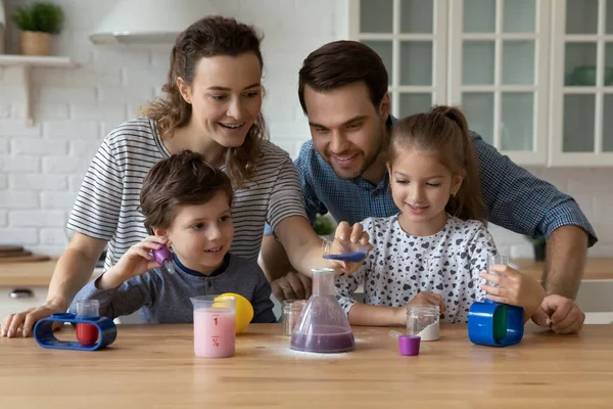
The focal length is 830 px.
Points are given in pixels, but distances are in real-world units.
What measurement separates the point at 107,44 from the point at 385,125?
1948 mm

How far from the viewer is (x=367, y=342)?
5.72 feet

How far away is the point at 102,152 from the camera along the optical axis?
222 cm

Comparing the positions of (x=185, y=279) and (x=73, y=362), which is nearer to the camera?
(x=73, y=362)

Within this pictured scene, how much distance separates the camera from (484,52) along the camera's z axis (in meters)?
3.68

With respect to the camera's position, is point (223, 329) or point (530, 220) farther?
point (530, 220)

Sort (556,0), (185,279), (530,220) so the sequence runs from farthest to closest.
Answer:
(556,0)
(530,220)
(185,279)

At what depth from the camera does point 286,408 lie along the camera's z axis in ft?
4.12

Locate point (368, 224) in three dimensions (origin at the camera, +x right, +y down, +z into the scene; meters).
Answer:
(0.17, 0.05, 2.21)

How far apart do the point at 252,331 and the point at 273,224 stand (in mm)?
453

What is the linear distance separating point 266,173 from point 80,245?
532mm

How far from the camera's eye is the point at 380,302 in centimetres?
214

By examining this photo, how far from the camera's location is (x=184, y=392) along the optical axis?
1.33 meters

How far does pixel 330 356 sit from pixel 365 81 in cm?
98

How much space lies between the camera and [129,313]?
199 centimetres

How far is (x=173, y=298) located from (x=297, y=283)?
0.39m

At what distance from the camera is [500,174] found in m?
2.48

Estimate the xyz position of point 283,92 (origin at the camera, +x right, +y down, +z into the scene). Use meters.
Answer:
(-0.11, -0.54, 4.03)

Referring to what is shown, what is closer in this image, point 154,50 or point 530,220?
point 530,220

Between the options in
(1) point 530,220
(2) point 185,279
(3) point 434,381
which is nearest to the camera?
(3) point 434,381

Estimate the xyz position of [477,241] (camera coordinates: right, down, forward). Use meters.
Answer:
(0.44, 0.09, 2.11)

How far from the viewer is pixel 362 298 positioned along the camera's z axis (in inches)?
89.6

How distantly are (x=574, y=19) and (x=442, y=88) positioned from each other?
26.3 inches
